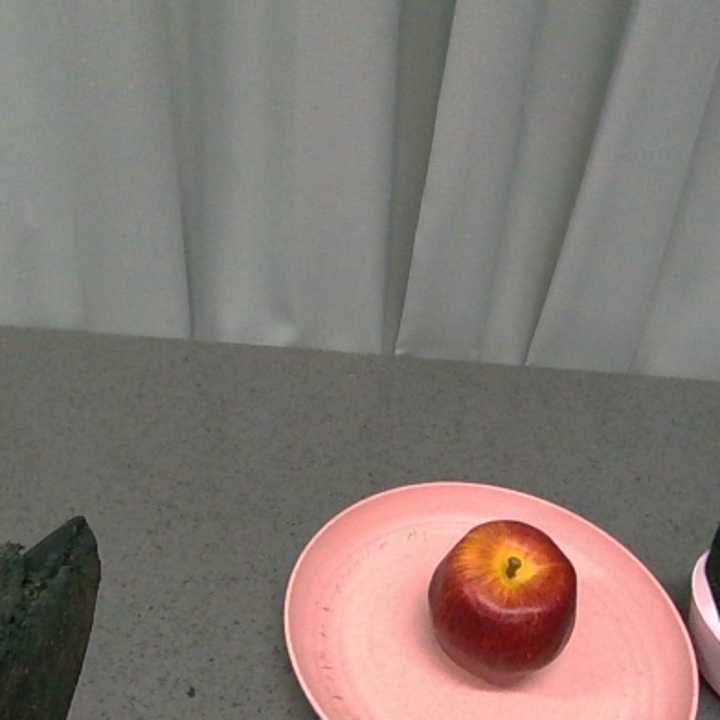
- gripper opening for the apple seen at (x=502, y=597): 0.074 m.
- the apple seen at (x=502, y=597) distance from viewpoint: 0.370 m.
